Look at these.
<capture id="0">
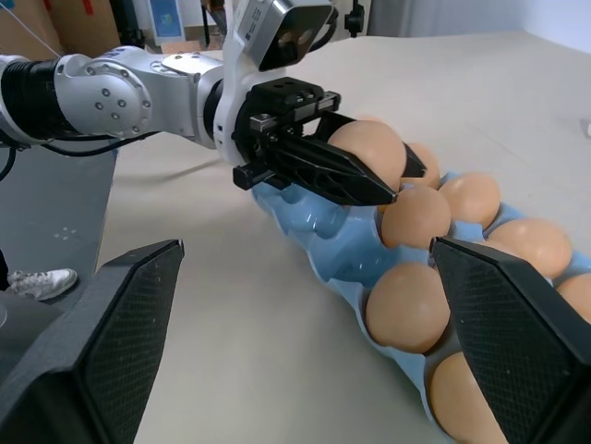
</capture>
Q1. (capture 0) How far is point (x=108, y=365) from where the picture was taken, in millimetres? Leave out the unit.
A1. 61

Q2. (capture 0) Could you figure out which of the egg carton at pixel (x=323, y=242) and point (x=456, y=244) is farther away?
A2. egg carton at pixel (x=323, y=242)

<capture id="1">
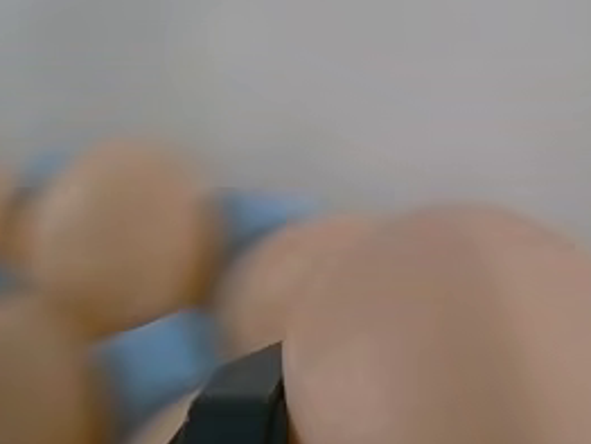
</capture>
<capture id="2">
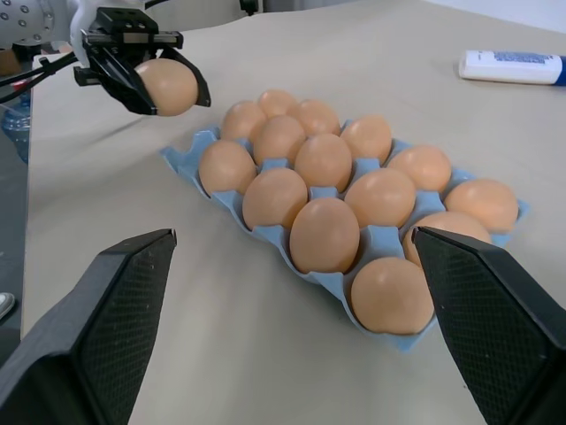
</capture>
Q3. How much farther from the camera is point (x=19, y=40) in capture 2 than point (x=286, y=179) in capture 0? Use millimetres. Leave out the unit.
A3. 85

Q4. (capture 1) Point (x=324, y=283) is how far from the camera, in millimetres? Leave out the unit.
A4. 84

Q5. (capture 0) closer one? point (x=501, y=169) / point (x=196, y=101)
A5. point (x=196, y=101)

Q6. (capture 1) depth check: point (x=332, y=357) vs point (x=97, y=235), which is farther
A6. point (x=97, y=235)

